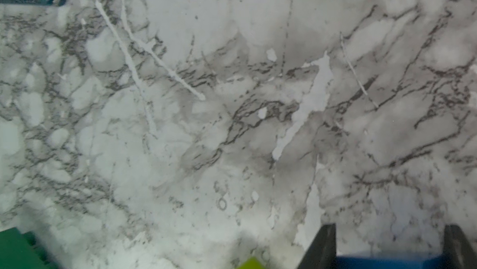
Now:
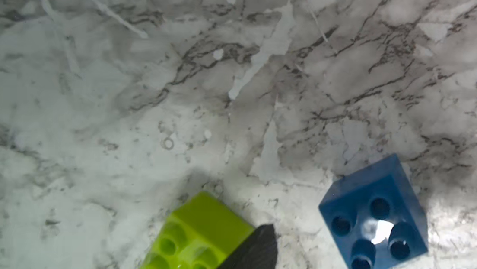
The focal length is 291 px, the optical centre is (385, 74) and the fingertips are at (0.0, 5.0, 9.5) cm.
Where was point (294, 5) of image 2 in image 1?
[330, 56]
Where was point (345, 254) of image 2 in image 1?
out of view
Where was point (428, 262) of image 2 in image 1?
out of view
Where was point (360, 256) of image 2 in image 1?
out of view
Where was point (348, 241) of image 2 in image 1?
out of view
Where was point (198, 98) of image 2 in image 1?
[246, 158]
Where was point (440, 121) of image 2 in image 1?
out of view
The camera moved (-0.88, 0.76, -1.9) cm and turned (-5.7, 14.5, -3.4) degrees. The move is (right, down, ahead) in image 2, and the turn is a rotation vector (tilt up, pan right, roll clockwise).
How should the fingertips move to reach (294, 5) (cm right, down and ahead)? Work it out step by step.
In image 1: (330, 56)
Lens distortion: small
Without the rotation = (330, 56) rotated by (5.7, -14.5, 3.4) degrees = (249, 18)
Parallax in x = 249 - 294 = -45 px
Pixels from centre = 249 - 385 = -136 px
Depth = (focal length * move right - pixels from centre * move ahead) / parallax = (291 * (-0.88) - (-136) * (-1.9)) / (-45) = (-256.08 - 258.4) / (-45) = -514.48 / (-45) = 11.4 cm
Right of the camera: about -3.6 cm
Down from the camera: about -2.5 cm
From the fingertips = (right, down, depth) - fingertips = (-3.6, -2.5, 11.4) - (0.0, 5.0, 9.5) = (-3.6, -7.5, 1.9) cm
Between the fingers? no
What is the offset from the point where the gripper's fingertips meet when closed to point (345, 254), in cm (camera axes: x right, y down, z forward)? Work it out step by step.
In image 1: out of view, so can't triangulate
Depth: about 10.5 cm
Right of the camera: about -1.5 cm
Down from the camera: about 6.1 cm
From the fingertips = (right, down, depth) - fingertips = (-1.5, 6.1, 10.5) - (0.0, 5.0, 9.5) = (-1.5, 1.1, 1.0) cm
Between the fingers? maybe
